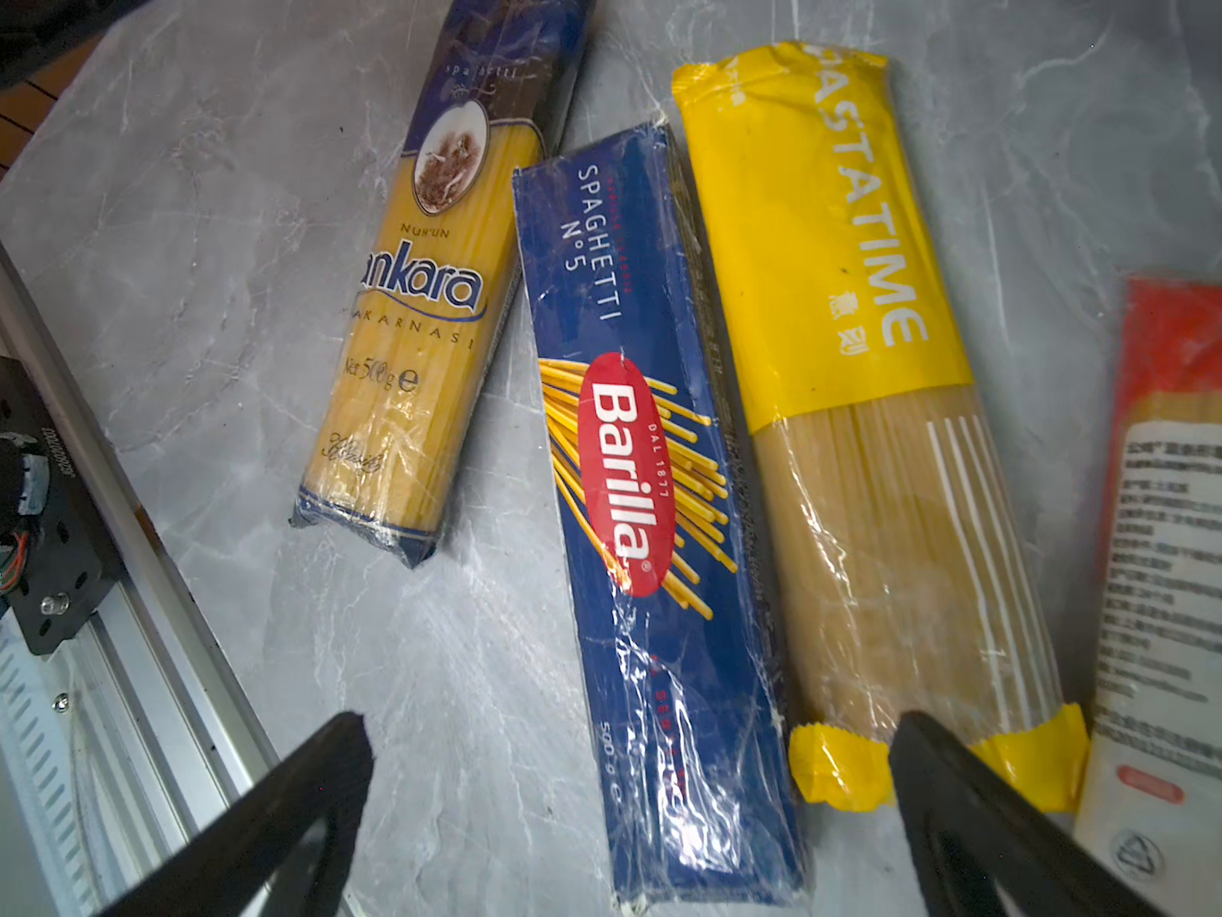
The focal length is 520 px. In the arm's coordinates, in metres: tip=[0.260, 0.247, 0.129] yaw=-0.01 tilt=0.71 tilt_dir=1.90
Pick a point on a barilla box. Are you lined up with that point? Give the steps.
Barilla box: at (672, 613)
Going straight down, the gripper lands at: (695, 656)
Offset right in the picture ≈ -0.007 m
Offset up in the picture ≈ 0.012 m
Picture right, in the arm's axes = (cos(yaw), sin(yaw)) = (cos(-0.01), sin(-0.01)) = (1.000, -0.010)
Picture up, in the arm's axes = (-sin(yaw), cos(yaw)) = (0.010, 1.000)
Move = offset right × picture right + offset up × picture up = -0.007 × (1.000, -0.010) + 0.012 × (0.010, 1.000) = (-0.007, 0.012) m
Target = tip + move = (0.260, 0.247) + (-0.007, 0.012) = (0.253, 0.259) m
Length of the move = √((-0.007)² + 0.012²) = 0.014 m
Lined up (within 0.02 m)? 0.014 < 0.02, so yes
